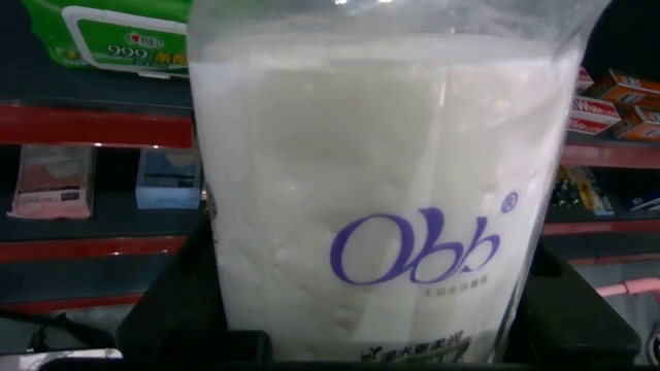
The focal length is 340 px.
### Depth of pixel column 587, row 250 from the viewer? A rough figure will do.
145 cm.

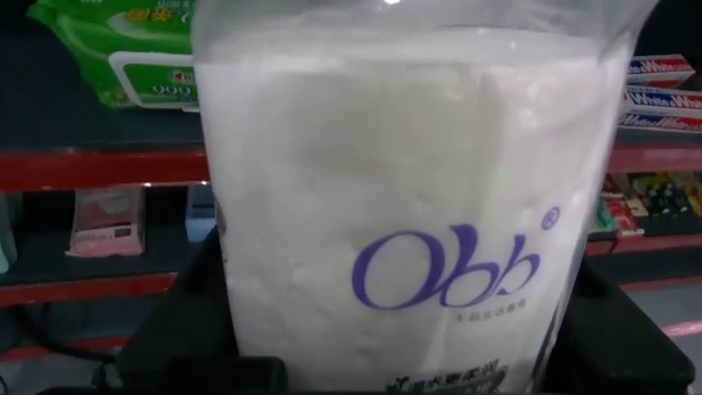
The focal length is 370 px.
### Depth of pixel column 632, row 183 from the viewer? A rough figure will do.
99 cm.

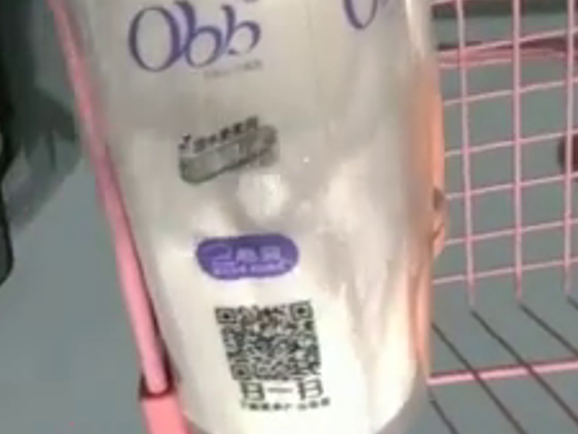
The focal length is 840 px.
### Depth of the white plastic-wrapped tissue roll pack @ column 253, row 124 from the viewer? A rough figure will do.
19 cm.

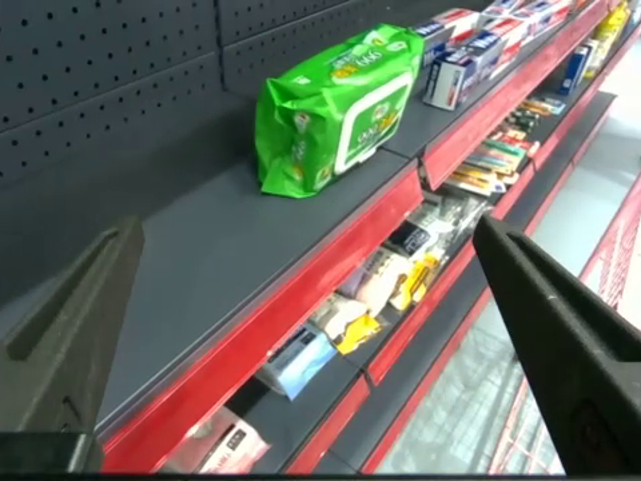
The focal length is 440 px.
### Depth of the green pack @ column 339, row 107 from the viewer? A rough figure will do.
37 cm.

